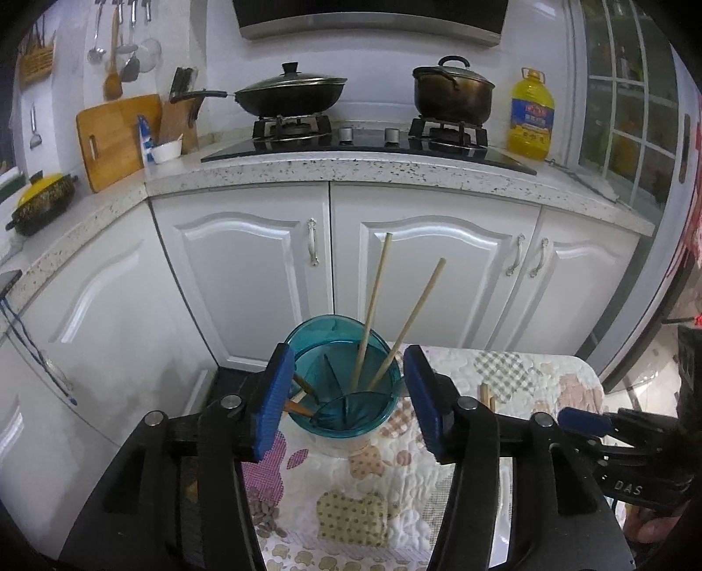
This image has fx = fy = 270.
Q: Give me the depth of point 329,382. Roughly is fine.
A: 29 centimeters
Q: Judge whether point 319,344 lies more than 10 centimeters away from the camera. Yes or no?
A: yes
Q: What's the z-distance of the pot at 452,92 from the camera? Roughly is fine.
A: 48 centimeters
Q: How far off is point 206,139 from whoever took this picture? Roughly is fine.
A: 86 centimeters
Q: From where this photo was taken, how far away is the teal-lined utensil holder at 342,386? Roughly is fine.
A: 28 centimeters
